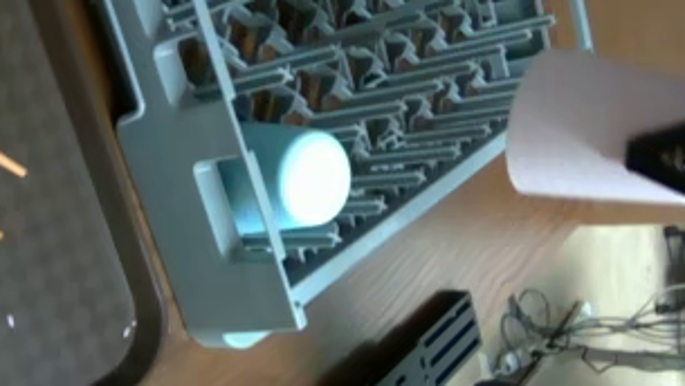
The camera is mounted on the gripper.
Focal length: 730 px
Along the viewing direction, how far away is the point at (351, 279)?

roughly 62.4cm

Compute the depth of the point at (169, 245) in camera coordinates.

roughly 45.7cm

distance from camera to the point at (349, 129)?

roughly 57.6cm

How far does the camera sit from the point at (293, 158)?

roughly 42.0cm

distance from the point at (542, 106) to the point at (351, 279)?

roughly 28.7cm

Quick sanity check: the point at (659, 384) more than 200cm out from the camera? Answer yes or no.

yes

